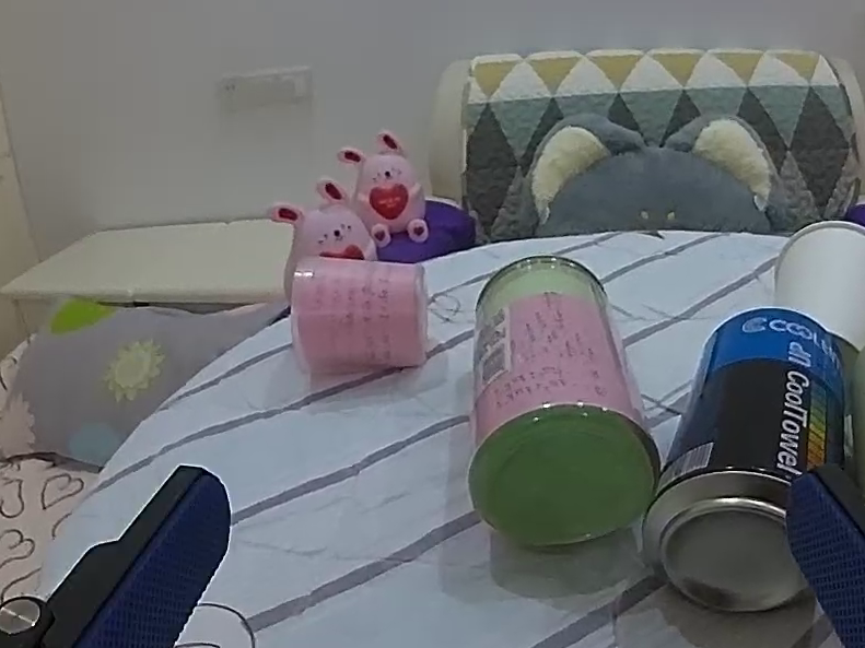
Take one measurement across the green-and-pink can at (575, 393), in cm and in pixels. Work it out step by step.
Physical size ≈ 6.0 cm
Edge pixels: (472, 425), (631, 376)
Apparent size = √((631 - 472)² + (425 - 376)²) = 166 px
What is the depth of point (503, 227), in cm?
108.5
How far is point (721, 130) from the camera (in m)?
0.970
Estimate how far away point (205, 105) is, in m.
1.400
